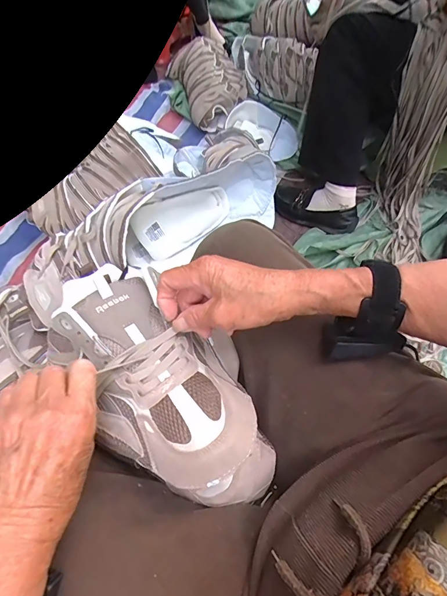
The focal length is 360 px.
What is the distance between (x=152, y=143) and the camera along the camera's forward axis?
1.059 metres

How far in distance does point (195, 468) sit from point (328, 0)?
1.015m

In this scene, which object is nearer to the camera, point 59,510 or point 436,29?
point 59,510

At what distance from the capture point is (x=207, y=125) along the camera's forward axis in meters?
1.189

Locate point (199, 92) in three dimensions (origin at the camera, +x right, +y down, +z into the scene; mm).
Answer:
(-77, -659, 1167)

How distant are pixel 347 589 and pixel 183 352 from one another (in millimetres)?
211

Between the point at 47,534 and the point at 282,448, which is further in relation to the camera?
the point at 282,448

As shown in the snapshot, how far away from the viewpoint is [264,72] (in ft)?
4.171

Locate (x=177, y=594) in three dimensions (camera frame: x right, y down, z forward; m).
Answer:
(-0.036, 0.232, 0.284)

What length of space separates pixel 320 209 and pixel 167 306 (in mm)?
730

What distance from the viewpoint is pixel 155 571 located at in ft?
0.953

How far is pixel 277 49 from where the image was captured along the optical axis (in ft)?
4.037

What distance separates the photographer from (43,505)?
23.2 cm

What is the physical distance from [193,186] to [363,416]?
32.4cm

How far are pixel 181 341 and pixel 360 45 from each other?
808 millimetres

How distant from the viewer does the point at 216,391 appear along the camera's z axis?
33.3cm

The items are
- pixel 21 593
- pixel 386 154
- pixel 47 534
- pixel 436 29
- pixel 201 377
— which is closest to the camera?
pixel 21 593

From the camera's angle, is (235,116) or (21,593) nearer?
(21,593)

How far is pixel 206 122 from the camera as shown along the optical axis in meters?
1.175

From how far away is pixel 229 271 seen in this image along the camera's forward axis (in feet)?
0.992

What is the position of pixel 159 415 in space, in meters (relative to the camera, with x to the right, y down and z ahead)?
(-0.055, 0.102, 0.317)

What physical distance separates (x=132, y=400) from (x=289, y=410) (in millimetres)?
162

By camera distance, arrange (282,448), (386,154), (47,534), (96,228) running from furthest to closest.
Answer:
(386,154) → (96,228) → (282,448) → (47,534)
